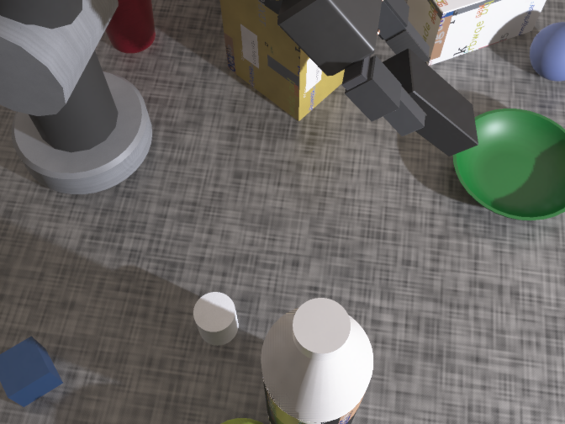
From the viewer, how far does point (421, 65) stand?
43.9cm

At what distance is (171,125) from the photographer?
0.648 m

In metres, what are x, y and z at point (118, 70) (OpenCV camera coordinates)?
(-0.170, -0.146, 0.682)

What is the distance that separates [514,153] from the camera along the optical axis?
62.5 centimetres

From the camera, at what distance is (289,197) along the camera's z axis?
2.000 ft

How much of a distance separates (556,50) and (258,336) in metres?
0.388

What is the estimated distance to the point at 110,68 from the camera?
2.241ft

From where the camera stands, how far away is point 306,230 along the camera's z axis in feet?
1.947

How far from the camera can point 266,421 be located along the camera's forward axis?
51.5cm

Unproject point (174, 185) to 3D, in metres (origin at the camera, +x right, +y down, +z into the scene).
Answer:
(-0.101, -0.025, 0.616)

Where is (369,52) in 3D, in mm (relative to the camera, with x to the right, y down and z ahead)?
(50, -92, 382)

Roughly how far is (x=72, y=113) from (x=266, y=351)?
280 mm

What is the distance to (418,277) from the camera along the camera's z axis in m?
0.571

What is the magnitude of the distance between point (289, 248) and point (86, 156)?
0.200m

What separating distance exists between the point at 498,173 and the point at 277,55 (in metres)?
0.232

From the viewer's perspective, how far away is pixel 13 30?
1.454ft
